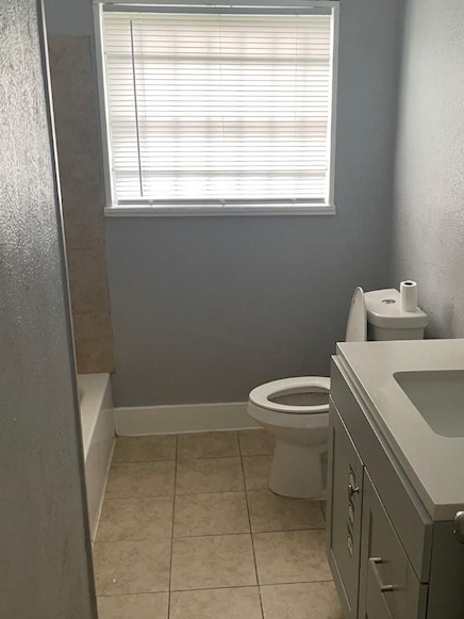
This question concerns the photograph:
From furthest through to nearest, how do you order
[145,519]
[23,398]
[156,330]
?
[156,330] → [145,519] → [23,398]

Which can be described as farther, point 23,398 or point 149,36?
point 149,36

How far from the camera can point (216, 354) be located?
3.48m

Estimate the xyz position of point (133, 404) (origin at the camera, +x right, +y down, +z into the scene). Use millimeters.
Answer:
(-507, 491, 3537)

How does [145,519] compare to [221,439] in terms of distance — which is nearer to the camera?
[145,519]

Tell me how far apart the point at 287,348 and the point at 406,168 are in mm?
1068

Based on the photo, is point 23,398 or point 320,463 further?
point 320,463

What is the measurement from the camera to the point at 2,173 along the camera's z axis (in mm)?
1183

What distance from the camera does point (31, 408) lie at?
134cm

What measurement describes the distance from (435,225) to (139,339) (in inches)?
61.4

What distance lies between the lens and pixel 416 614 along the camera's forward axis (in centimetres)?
129

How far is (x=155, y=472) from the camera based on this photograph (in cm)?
319

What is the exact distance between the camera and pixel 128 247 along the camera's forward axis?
332cm

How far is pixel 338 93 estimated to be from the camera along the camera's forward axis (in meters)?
3.18

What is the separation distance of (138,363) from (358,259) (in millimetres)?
1226

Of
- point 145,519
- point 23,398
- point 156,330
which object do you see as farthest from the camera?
point 156,330

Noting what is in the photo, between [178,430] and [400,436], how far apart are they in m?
2.19

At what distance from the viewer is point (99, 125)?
3178 mm

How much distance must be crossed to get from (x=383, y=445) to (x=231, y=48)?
2217mm

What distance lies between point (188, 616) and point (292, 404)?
3.51 feet

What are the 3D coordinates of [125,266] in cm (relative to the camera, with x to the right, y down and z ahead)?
(-52, -21, 334)

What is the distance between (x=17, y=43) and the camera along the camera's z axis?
1.33 metres

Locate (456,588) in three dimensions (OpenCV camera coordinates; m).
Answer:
(0.43, 0.54, 1.26)
